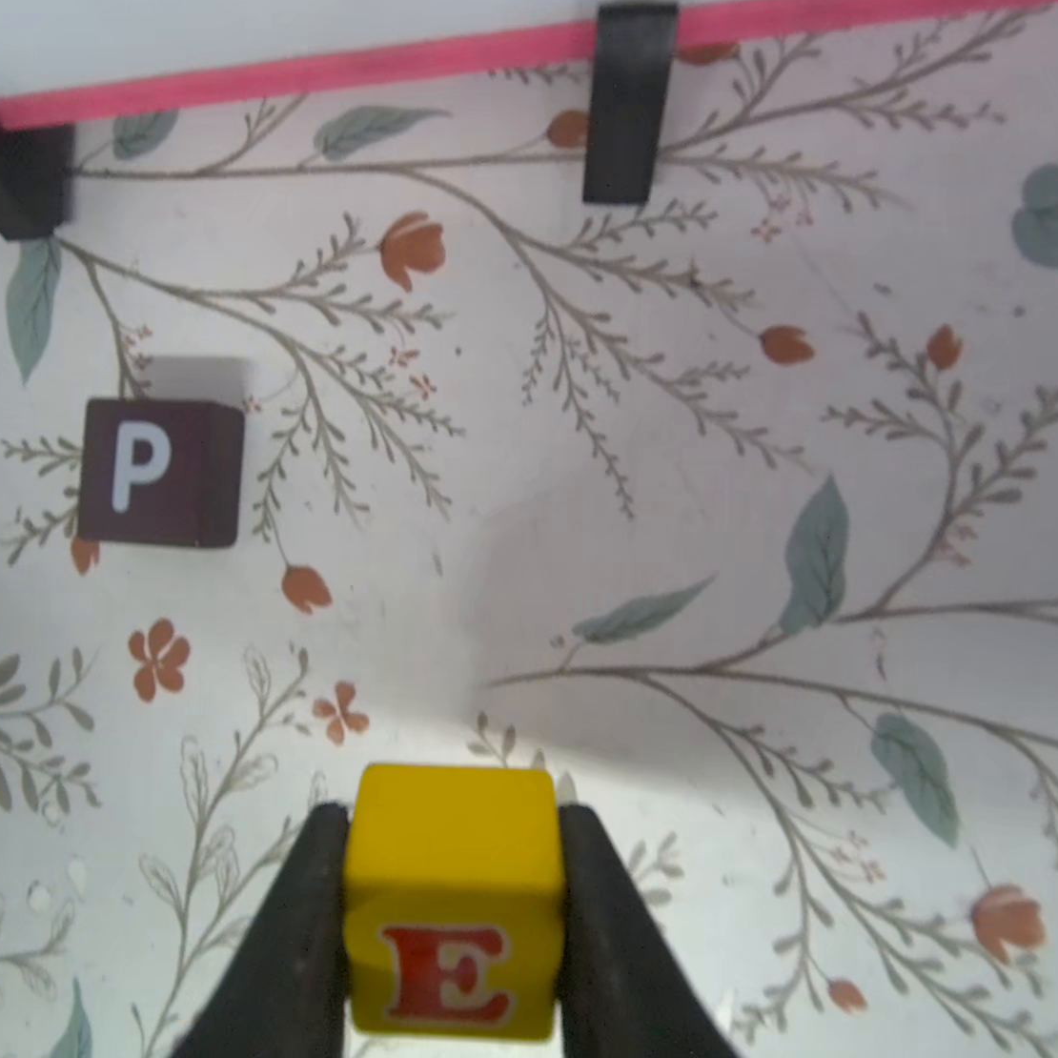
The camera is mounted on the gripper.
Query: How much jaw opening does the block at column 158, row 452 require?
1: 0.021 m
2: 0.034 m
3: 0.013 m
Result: 2
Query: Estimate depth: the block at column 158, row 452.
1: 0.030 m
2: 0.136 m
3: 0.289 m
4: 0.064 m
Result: 2
